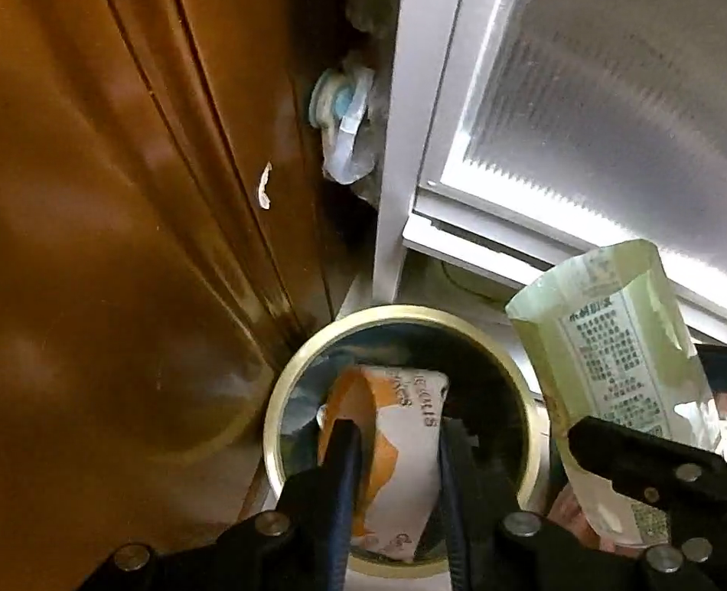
Not the pixel distance, the real one: how far is the point at (679,196) from the brown wooden cabinet door at (31,210)?
=> approx 0.223 metres
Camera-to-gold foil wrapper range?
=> No gold foil wrapper in view, so I can't say.
At which pixel can you see the pale green milk tea sleeve, and how far away, in m?
=> (613,361), 0.131 metres
Point to the round bin, then give the depth in m.
=> (291,378), 0.396 metres
Find the crumpled orange-and-white wrapper and give the pixel.
=> (395,430)
